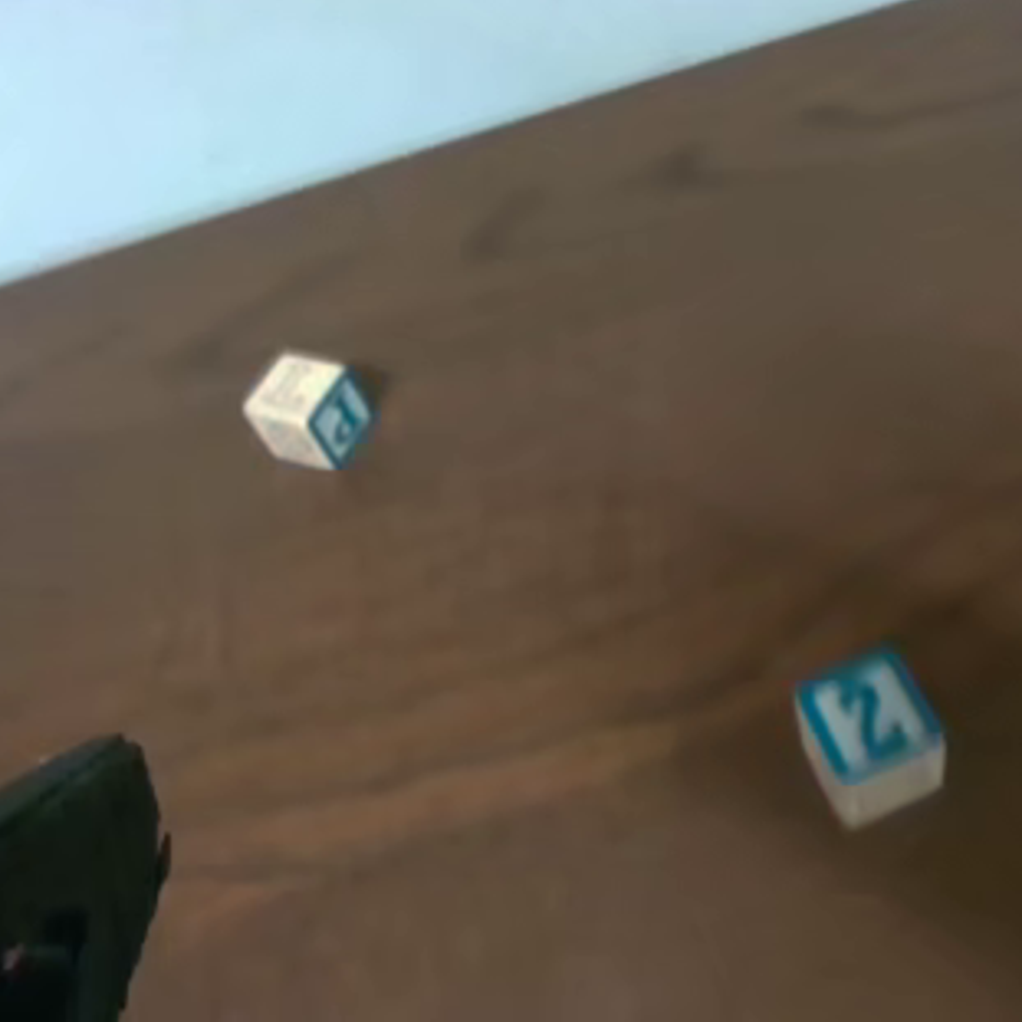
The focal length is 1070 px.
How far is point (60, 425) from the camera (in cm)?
44.7
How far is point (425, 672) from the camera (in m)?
0.341
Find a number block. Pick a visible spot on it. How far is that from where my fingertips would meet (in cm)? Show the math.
Where the fingertips would meet: at (658, 817), depth ≈ 9.5 cm
Number block: at (872, 727), depth ≈ 27.2 cm
Ahead = object depth - fingertip depth = 27.2 - 9.5 = 17.7 cm
Right of the fingertips ≈ 5.4 cm
Down from the fingertips ≈ 4.2 cm
Total distance = sqrt(ahead^2 + right^2 + down^2) = sqrt(17.7^2 + 5.4^2 + 4.2^2) = 19.0 cm
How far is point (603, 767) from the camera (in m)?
0.310
